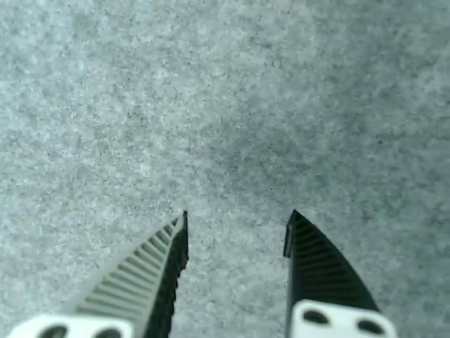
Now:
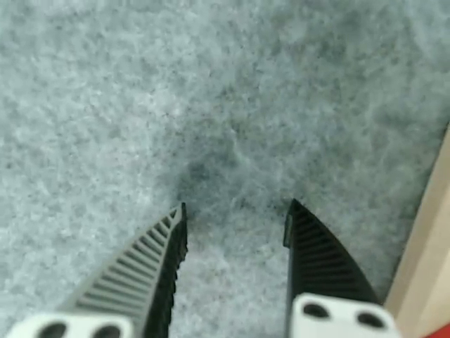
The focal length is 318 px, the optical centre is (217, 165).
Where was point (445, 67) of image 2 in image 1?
out of view
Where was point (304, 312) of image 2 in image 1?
on the gripper
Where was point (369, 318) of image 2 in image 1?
on the gripper
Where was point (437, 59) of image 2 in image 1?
out of view
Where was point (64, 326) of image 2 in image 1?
on the gripper
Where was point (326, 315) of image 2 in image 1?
on the gripper
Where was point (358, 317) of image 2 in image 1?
on the gripper
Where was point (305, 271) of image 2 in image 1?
on the gripper
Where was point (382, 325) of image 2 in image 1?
on the gripper
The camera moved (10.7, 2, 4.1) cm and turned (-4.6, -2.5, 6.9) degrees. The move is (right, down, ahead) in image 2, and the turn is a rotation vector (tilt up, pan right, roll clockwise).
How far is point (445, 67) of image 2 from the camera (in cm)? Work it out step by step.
In image 1: out of view, so can't triangulate
Depth by eye ≈ 10.0 cm
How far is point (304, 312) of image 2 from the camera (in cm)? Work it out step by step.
In image 1: it moves with the camera, so can't triangulate
Depth by eye ≈ 7.2 cm
